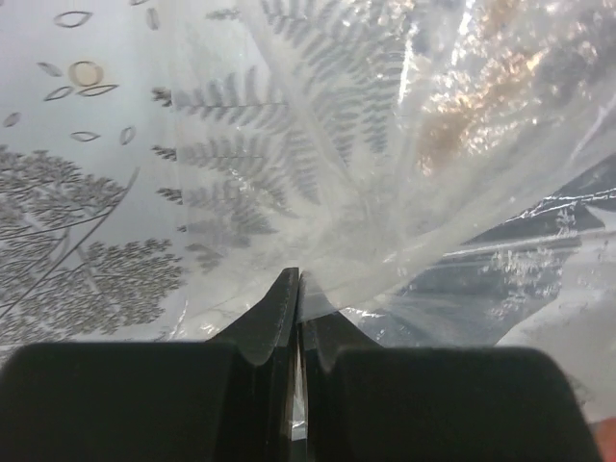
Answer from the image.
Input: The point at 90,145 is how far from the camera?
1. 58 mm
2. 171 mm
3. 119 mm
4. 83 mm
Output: 3
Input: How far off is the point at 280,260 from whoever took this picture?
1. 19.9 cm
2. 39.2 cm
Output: 1
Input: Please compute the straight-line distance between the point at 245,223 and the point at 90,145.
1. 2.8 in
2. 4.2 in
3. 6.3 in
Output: 1
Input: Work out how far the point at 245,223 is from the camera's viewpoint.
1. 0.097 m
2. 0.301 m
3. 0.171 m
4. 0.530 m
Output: 3
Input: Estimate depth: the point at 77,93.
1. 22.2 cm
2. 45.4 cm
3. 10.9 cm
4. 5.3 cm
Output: 3
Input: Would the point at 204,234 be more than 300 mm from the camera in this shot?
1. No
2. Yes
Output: 1
